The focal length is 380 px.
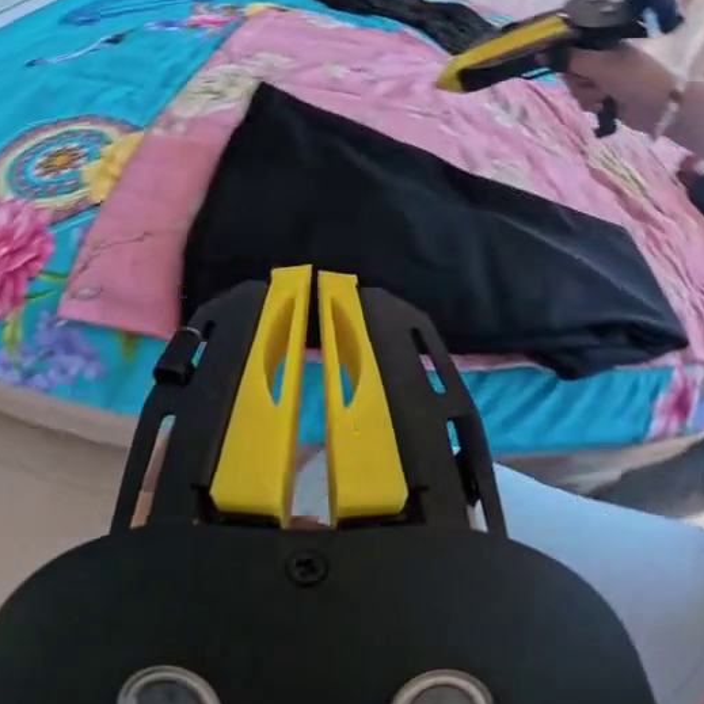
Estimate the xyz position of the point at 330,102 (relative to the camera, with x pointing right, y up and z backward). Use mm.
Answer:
(-26, 349, -462)

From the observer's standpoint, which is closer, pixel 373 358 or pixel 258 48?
pixel 373 358

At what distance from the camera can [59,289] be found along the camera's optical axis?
26.3 cm

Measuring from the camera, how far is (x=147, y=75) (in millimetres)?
432

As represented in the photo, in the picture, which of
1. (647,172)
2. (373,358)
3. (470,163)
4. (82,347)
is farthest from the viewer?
(647,172)

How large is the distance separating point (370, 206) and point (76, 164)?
1.051 ft

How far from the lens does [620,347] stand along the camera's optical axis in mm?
367

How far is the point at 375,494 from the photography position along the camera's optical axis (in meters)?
0.07

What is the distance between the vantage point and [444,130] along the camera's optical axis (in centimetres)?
48.7

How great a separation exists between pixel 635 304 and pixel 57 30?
3.706 feet

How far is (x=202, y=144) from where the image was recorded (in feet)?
1.14

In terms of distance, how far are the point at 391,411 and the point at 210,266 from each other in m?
0.23

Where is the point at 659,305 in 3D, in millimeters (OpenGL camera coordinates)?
(402, 37, -408)

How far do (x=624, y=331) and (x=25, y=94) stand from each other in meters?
0.86

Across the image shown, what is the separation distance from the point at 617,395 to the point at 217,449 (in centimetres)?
48.2

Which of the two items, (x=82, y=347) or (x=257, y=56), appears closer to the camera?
(x=82, y=347)

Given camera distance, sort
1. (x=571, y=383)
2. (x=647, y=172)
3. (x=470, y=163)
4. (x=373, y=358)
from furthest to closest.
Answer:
(x=647, y=172), (x=470, y=163), (x=571, y=383), (x=373, y=358)

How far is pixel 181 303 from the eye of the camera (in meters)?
0.27

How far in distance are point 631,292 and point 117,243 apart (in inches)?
22.19

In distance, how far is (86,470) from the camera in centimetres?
68.6

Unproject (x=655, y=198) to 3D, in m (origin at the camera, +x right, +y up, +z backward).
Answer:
(0.660, 0.284, -0.627)

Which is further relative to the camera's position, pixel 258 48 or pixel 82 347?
pixel 258 48

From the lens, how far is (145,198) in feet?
0.99
